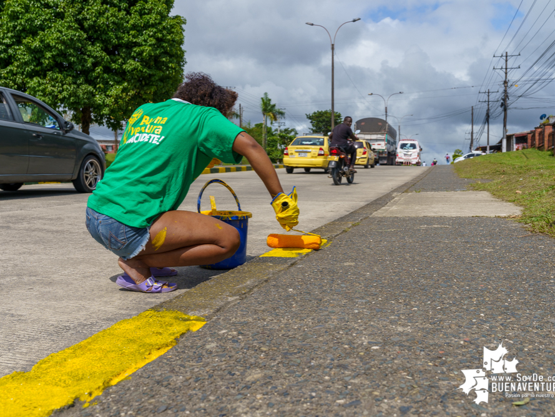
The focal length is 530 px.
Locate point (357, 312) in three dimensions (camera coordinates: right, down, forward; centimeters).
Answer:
(37, 48, 244)

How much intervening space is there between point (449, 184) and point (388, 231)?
7586mm

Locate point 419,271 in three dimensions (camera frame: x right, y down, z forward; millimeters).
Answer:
(874, 385, 3264)

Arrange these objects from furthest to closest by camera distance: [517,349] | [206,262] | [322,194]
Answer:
1. [322,194]
2. [206,262]
3. [517,349]

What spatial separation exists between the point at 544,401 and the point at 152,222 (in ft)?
6.62

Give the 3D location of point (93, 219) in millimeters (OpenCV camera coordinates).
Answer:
(-1016, 62, 2898)

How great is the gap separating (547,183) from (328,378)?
8322 mm

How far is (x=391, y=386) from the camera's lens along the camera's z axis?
1702mm

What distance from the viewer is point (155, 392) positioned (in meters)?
1.69

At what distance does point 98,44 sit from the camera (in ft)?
68.3

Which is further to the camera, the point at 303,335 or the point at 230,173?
the point at 230,173

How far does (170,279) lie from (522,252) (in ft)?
8.03

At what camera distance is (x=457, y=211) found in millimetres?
6399

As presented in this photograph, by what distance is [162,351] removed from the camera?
2.02 meters

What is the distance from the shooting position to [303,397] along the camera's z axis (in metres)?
1.65

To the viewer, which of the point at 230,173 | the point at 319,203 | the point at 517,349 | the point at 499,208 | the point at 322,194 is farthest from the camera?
the point at 230,173

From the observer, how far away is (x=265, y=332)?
2.20m

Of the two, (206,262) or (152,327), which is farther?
(206,262)

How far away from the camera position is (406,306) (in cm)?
252

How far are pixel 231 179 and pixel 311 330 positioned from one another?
13095 millimetres

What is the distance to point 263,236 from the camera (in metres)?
5.01

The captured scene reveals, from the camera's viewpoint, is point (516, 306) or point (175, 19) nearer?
point (516, 306)

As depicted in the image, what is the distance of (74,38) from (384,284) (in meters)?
20.2
